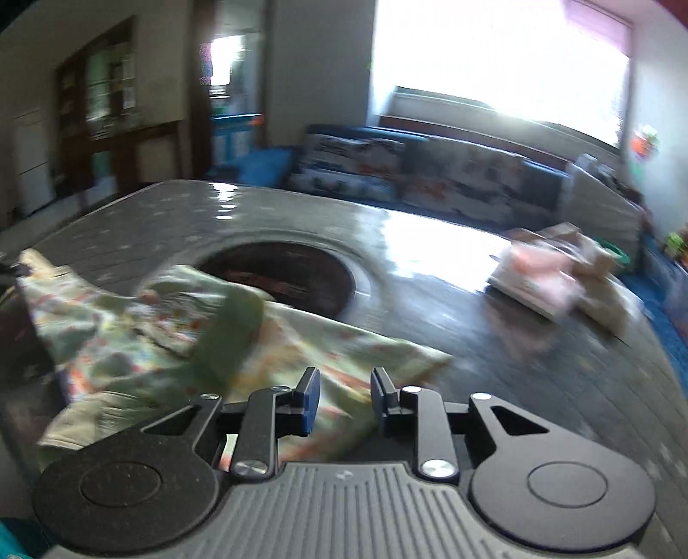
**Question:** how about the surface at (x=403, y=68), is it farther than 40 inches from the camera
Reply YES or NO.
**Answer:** YES.

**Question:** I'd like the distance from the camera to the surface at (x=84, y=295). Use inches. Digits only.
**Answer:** 12.4

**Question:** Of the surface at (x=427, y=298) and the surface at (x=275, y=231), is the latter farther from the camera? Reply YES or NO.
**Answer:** YES.

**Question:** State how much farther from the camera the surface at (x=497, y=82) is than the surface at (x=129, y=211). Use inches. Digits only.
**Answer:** 56.1

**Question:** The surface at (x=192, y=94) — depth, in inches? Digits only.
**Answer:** 85.2

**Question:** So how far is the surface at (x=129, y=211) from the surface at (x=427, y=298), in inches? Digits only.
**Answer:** 25.3

